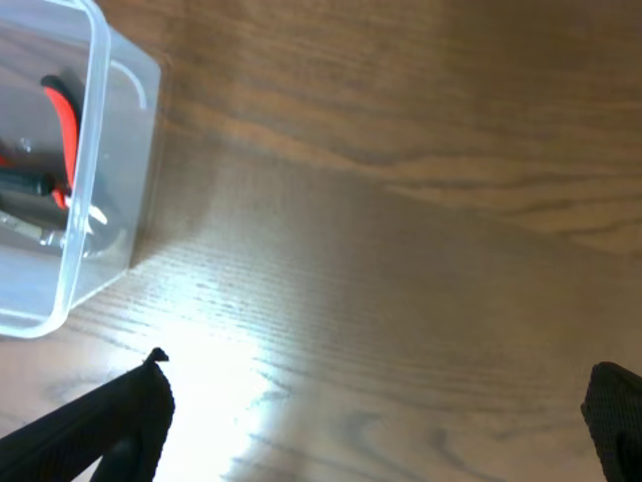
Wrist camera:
The in-plane displacement between the gripper axis and the container at (23,39) amounts to twenty-five centimetres left and seven centimetres up.
In the pointing direction, the distance still to close between the jaws and the container at (23,39) is twenty-six centimetres.
